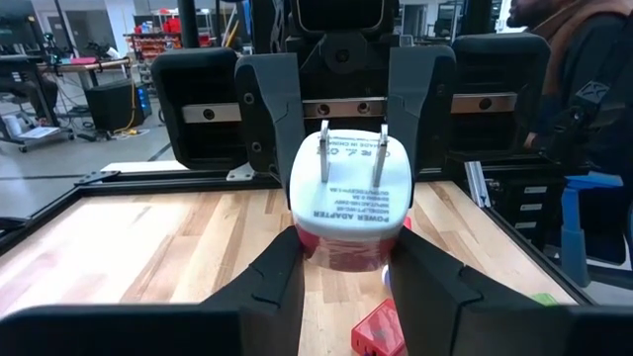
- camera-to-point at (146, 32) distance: 192.9 in
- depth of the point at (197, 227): 19.9 in
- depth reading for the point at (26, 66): 140.3 in
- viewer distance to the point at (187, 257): 17.2 in
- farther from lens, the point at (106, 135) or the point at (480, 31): The point at (106, 135)
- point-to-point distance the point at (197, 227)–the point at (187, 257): 3.0 in
